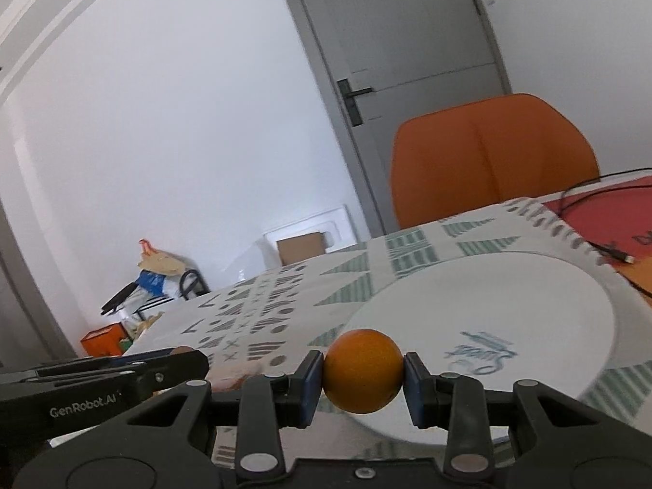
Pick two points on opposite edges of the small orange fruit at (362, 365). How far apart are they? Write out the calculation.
Real size ≈ 3.1 cm
Opposite edges: (362, 329), (362, 413)
Size in pixels = 413 - 329 = 84 px
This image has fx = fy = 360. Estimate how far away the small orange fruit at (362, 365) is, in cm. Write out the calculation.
Distance from the camera = focal length · real size / size in pixels = 360 · 3.1 / 84 = 13.3 cm
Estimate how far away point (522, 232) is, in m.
0.405
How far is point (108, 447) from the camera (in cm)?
5.0
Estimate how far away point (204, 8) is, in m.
1.315
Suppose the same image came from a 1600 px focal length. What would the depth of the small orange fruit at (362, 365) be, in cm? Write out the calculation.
Distance from the camera = focal length · real size / size in pixels = 1600 · 3.1 / 84 = 59.0 cm
